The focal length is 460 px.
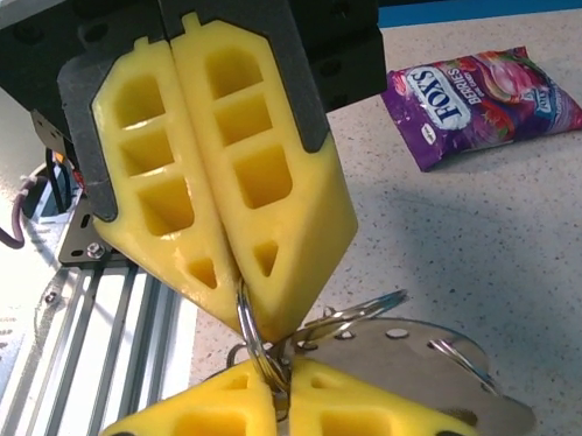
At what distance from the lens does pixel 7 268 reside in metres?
0.388

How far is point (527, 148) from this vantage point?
16.70 inches

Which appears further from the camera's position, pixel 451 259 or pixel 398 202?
pixel 398 202

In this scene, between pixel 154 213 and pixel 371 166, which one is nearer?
pixel 154 213

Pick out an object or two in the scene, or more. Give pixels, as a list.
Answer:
- keys (427, 367)
- keyring (253, 332)

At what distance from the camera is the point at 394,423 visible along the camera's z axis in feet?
0.220

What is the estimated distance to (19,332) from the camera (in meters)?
0.346

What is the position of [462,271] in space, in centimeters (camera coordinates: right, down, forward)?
(13.0, 4.0, 34.9)

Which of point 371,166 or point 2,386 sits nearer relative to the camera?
point 2,386

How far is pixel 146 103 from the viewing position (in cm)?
10.0

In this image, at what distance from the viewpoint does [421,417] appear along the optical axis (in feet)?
0.220

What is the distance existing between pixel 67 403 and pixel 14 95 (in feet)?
0.863

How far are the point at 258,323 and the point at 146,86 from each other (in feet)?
0.183

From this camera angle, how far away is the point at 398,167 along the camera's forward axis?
42.3cm

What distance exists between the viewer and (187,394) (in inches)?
2.94

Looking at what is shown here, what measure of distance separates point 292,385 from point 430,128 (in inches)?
15.11

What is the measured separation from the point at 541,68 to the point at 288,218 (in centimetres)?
52.1

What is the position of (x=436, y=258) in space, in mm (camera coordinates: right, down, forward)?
(113, 31, 358)
